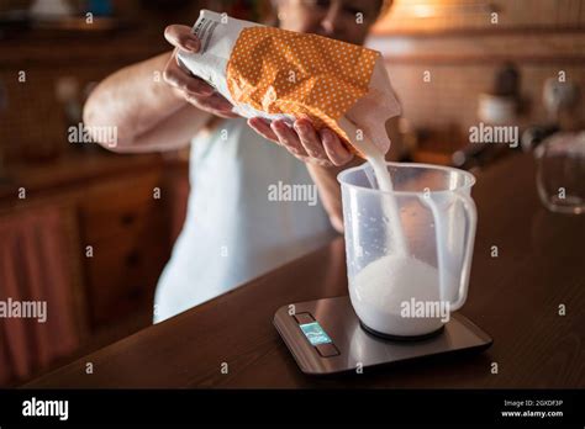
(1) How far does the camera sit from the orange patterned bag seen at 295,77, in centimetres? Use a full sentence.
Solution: The camera is separated from the orange patterned bag seen at 295,77 by 87.4 centimetres.
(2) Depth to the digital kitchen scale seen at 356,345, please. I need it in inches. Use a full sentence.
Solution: The digital kitchen scale seen at 356,345 lies at roughly 32.9 inches from the camera.
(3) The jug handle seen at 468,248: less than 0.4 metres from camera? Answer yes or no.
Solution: No.
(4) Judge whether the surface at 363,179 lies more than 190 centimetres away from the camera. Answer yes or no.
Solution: No.
